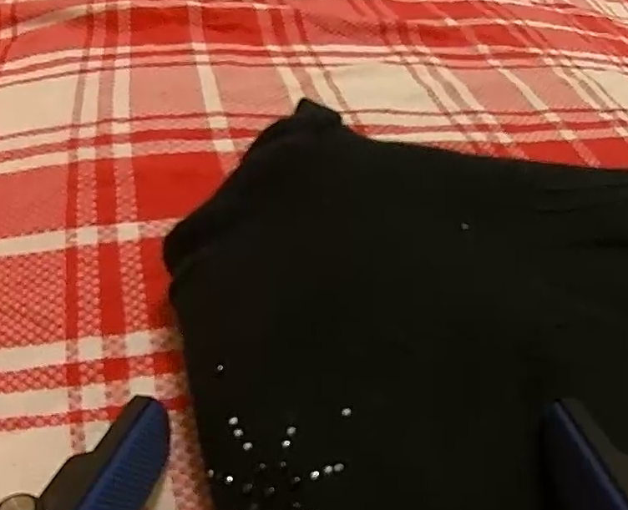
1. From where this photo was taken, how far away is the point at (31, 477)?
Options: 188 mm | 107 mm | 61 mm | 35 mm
107 mm
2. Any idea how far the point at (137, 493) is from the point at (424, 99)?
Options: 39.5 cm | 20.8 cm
20.8 cm
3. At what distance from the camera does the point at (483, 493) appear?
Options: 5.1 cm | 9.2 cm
9.2 cm
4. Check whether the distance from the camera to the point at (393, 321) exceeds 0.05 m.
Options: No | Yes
Yes
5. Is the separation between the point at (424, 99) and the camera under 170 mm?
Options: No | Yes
No
